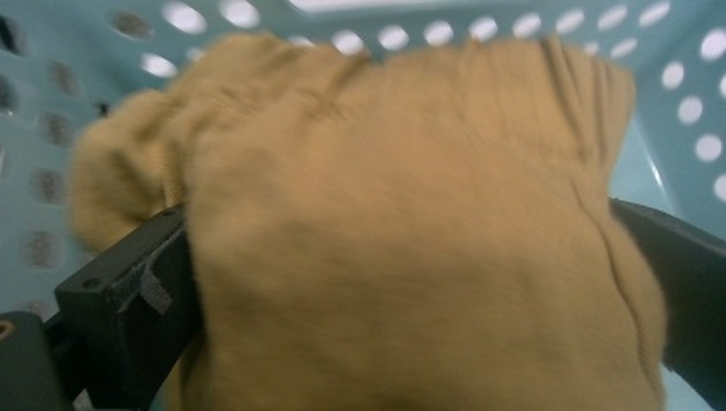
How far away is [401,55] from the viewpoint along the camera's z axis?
4.77 inches

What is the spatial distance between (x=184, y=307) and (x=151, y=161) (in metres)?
0.047

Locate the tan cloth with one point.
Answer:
(411, 238)

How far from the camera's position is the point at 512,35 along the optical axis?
0.120m

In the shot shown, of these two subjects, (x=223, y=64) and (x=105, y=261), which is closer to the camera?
(x=105, y=261)

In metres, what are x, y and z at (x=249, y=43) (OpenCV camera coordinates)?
(-0.032, -0.045, 0.104)

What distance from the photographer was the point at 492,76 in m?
0.114

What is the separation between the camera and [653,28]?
13.2cm

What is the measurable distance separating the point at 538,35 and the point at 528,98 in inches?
1.05

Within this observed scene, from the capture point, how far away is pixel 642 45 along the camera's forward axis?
0.134 m

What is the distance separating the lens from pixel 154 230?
0.245ft

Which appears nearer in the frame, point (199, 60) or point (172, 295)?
point (172, 295)

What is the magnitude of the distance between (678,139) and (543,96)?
7.6 centimetres

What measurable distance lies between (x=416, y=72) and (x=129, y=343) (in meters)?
0.101

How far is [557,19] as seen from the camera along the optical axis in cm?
11.3

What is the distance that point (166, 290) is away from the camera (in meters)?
0.070

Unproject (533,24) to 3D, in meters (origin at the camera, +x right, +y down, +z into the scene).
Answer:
(0.053, -0.057, 0.115)

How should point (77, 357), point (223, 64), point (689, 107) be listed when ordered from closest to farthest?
point (77, 357) → point (223, 64) → point (689, 107)
